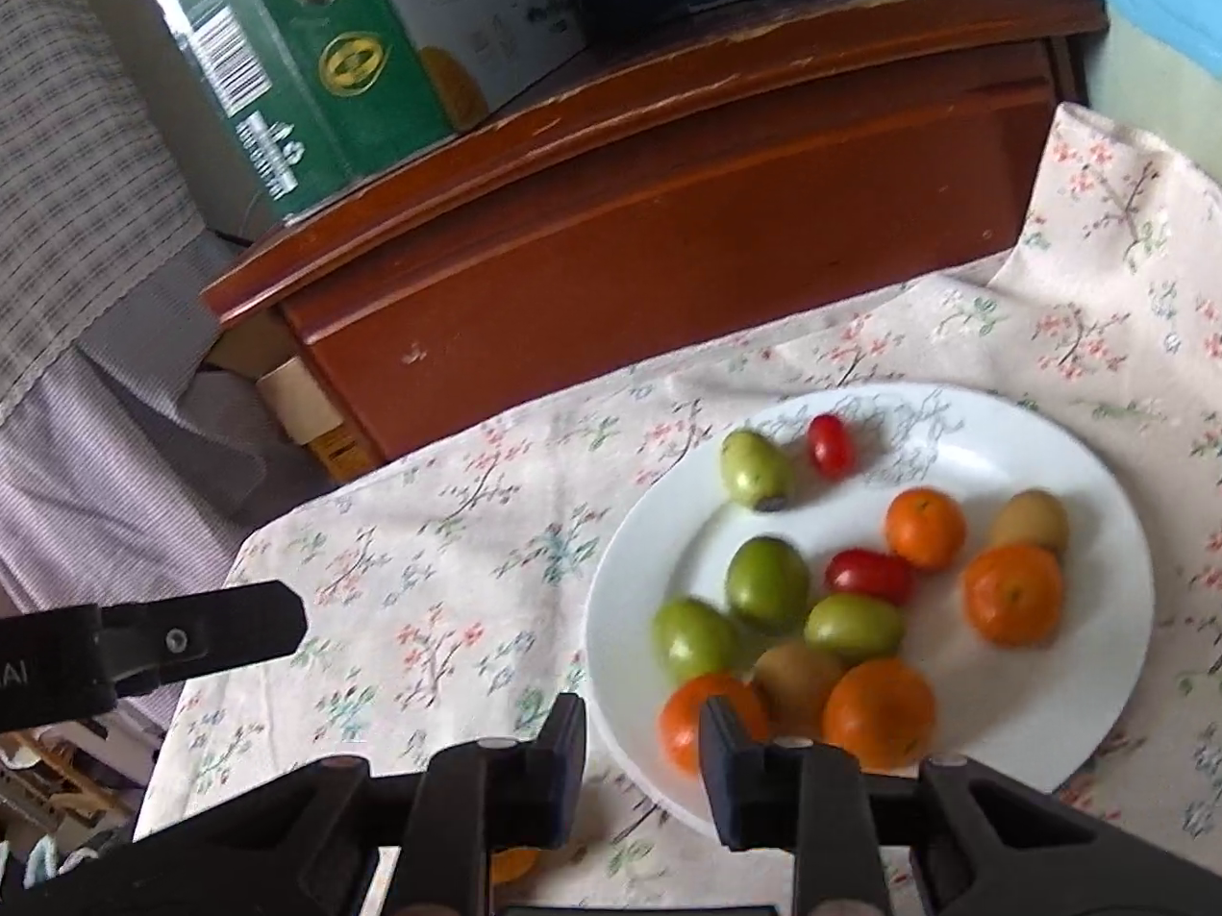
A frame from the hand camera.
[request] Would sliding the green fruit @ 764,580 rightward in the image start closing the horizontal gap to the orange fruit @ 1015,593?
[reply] Yes.
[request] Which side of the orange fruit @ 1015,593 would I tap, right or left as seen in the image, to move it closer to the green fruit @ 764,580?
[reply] Right.
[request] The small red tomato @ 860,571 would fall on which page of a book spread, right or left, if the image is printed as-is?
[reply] Right.
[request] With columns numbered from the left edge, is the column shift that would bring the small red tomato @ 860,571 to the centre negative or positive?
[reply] Negative.
